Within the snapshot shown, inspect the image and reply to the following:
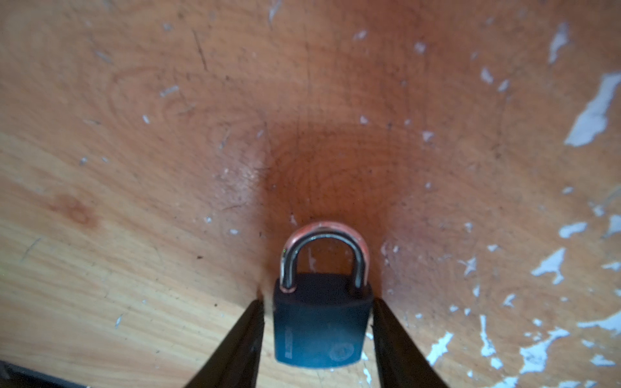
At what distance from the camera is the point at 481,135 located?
6.8 cm

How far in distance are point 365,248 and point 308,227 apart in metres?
0.022

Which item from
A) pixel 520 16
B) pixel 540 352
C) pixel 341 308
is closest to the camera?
pixel 520 16

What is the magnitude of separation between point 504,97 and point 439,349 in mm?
108

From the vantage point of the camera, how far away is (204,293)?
0.095 m

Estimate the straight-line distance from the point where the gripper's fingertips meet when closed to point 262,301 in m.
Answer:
0.023

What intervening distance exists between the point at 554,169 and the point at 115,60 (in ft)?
0.455

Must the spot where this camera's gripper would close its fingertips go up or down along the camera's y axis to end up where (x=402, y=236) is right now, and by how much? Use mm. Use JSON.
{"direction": "up", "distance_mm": 33}

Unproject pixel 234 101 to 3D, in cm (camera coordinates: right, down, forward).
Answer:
(-2.4, -2.4, 6.5)

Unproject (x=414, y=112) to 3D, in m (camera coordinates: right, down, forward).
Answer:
(0.030, -0.021, 0.066)

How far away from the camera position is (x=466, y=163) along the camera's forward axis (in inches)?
2.80

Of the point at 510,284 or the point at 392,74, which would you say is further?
the point at 510,284

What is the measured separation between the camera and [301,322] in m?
0.080

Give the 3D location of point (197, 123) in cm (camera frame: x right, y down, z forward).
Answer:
(-3.7, -1.9, 6.8)

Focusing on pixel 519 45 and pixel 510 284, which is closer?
pixel 519 45

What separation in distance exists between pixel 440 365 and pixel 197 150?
14.7 cm

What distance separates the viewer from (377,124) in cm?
6.7

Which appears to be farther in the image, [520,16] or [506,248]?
[506,248]

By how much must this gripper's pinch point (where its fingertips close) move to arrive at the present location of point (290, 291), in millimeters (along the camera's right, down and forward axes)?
(-9, -14, -13)

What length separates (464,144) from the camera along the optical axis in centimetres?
6.9

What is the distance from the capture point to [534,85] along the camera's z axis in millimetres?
62

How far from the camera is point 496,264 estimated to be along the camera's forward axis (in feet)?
0.285

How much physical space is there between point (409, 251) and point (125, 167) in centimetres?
10.6

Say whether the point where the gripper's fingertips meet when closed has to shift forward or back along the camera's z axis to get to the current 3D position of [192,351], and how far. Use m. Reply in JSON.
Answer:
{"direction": "forward", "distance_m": 0.017}

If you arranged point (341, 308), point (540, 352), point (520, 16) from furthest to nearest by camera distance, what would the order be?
point (540, 352)
point (341, 308)
point (520, 16)

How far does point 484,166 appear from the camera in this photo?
7.2cm
